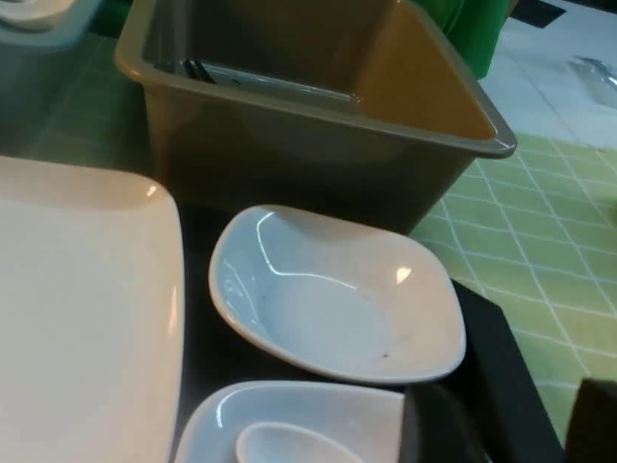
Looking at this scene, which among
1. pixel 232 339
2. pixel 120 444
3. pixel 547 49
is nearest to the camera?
pixel 120 444

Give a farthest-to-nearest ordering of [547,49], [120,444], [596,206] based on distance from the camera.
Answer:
[547,49], [596,206], [120,444]

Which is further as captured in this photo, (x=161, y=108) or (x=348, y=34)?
(x=348, y=34)

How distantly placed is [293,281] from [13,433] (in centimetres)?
16.2

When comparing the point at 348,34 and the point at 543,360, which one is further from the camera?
the point at 348,34

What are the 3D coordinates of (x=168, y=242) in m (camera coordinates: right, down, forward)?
(-0.071, 0.006, 0.343)

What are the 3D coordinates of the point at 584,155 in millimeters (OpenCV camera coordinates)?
(252, -69, 645)

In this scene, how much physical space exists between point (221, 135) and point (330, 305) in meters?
0.107

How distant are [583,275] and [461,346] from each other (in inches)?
7.68

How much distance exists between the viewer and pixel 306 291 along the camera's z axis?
35.7 cm

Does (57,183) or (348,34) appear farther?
(348,34)

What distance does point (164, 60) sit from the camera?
0.515 m

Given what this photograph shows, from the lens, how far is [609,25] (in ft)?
3.882

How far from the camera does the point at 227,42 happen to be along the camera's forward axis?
1.936 feet

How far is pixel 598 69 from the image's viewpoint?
0.922m

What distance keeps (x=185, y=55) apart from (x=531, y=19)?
712 millimetres

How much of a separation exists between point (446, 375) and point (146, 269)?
0.498ft

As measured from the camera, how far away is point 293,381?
0.300m

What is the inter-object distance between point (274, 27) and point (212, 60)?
0.061m

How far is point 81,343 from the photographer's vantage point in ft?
0.950

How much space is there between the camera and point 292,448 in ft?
0.895

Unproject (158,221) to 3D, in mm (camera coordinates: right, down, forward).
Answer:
(-79, -6, 354)

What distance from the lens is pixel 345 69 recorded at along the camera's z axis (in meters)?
0.608
